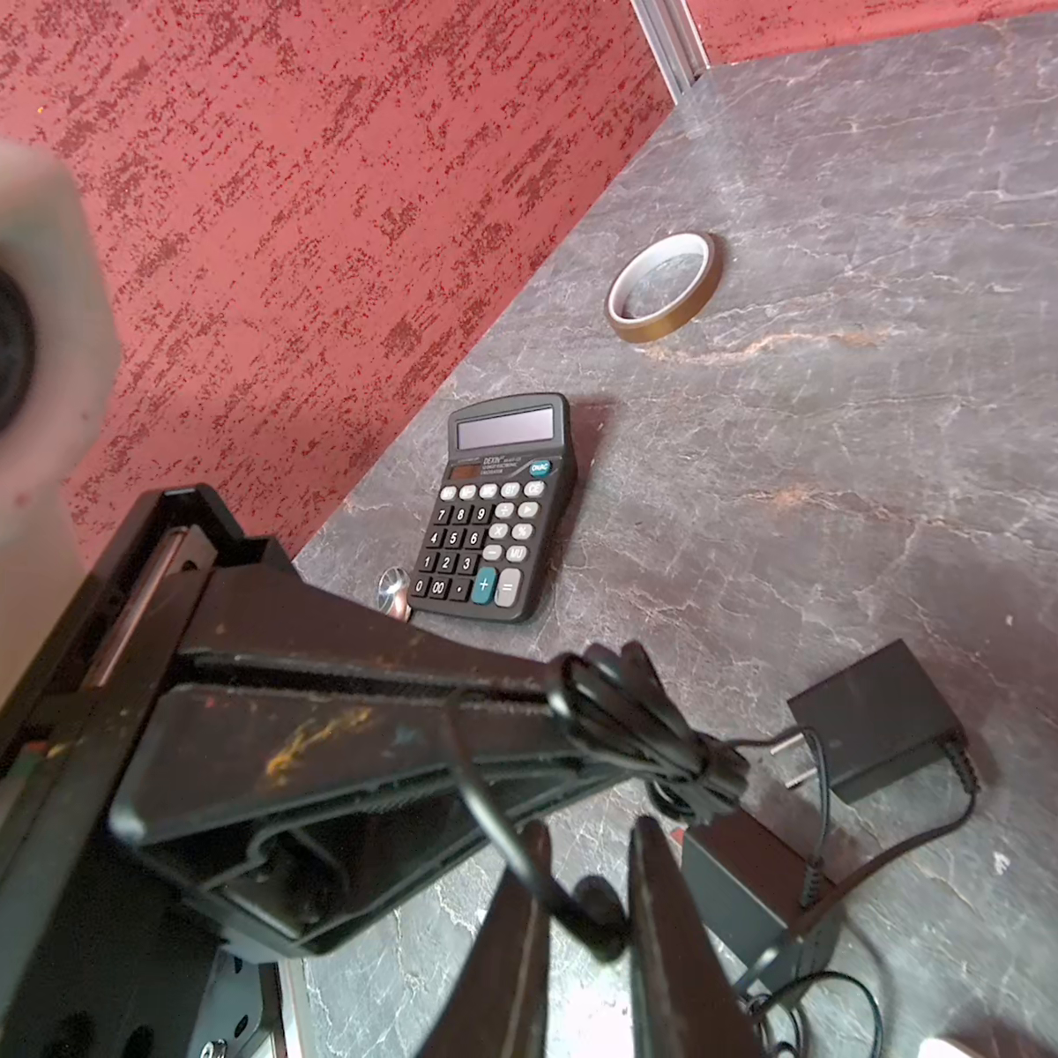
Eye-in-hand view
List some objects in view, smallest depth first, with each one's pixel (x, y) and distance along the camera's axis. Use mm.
- black power adapter: [878, 720], 214 mm
- black calculator: [502, 496], 403 mm
- brown tape roll: [673, 316], 423 mm

